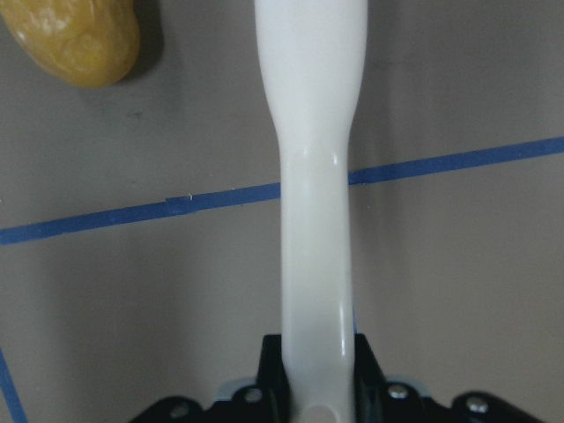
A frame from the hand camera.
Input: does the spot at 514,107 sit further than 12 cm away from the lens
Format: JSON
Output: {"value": true}
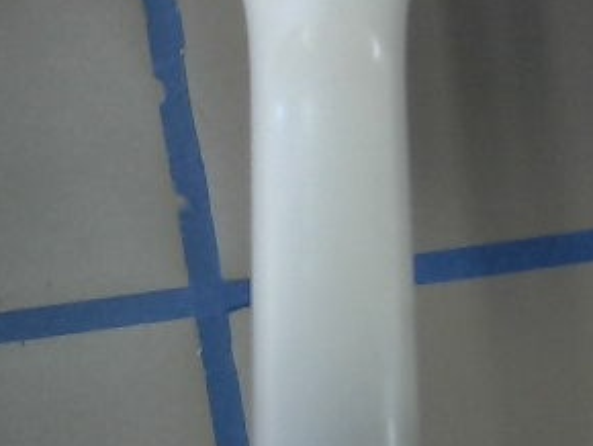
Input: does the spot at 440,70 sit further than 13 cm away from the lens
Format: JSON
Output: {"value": true}
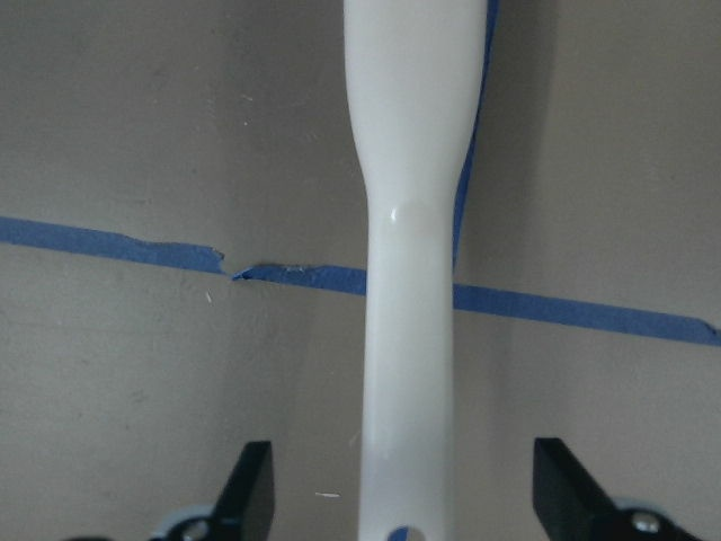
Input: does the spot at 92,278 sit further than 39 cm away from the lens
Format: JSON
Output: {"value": false}
